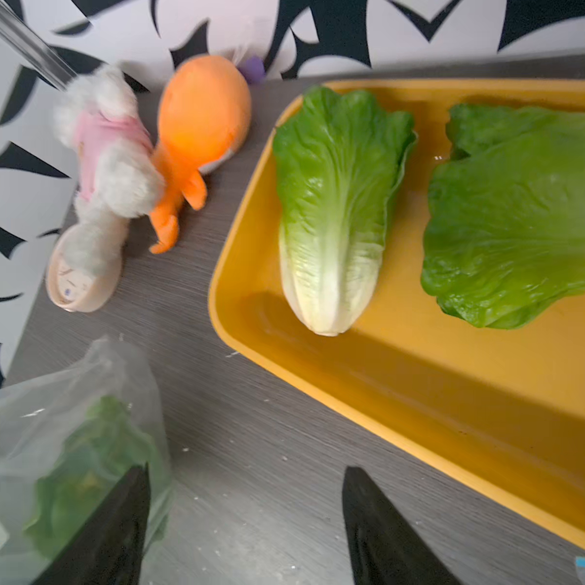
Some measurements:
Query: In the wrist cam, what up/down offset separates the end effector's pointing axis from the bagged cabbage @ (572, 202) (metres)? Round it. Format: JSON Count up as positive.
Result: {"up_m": 0.05}
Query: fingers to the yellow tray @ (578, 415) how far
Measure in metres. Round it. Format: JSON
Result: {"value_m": 0.26}
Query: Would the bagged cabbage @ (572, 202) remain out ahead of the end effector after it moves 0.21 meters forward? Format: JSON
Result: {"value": false}
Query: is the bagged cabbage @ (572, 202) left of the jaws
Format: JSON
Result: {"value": false}
